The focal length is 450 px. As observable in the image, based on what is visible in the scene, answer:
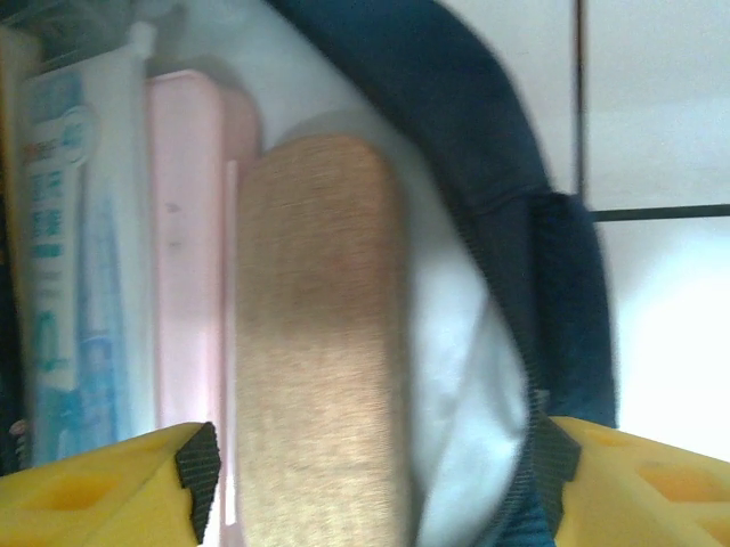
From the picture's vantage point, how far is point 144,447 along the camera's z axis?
0.08m

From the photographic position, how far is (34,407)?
0.623ft

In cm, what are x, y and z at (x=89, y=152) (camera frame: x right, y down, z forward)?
(-10.6, -4.9, 17.3)

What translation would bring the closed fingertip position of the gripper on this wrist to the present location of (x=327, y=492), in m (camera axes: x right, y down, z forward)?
(-0.014, 0.033, 0.048)

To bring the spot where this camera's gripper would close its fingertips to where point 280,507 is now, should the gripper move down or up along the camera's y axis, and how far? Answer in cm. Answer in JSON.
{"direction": "down", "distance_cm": 4.1}

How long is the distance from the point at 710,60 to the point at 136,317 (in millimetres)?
220

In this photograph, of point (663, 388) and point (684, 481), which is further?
point (663, 388)

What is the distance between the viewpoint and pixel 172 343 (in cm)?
16.7

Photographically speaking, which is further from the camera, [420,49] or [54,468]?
[420,49]

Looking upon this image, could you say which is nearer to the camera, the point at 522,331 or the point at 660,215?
the point at 522,331

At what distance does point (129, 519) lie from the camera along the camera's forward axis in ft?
0.20

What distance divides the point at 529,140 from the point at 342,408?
9.6 centimetres

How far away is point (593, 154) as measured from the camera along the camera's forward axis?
162 millimetres

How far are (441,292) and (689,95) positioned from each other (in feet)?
0.35

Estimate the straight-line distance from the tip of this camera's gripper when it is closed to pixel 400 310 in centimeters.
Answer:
5.7

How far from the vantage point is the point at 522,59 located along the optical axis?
172 mm

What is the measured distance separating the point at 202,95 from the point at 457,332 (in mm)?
131

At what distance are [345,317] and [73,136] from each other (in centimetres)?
13.3

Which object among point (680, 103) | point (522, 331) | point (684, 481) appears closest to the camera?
point (684, 481)

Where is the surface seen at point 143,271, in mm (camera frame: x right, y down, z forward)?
(-83, -2, 168)

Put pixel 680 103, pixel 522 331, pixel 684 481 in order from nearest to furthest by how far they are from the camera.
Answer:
pixel 684 481
pixel 522 331
pixel 680 103

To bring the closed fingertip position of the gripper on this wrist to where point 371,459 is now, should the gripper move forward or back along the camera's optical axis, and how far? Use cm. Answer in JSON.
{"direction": "forward", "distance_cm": 4.5}

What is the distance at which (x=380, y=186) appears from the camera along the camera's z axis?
0.14 metres

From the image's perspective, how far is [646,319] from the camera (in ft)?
0.51

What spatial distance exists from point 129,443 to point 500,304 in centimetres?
8.4

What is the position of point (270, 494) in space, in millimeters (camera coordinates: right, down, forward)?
(-31, 72, 149)

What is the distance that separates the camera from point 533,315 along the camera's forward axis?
0.11 metres
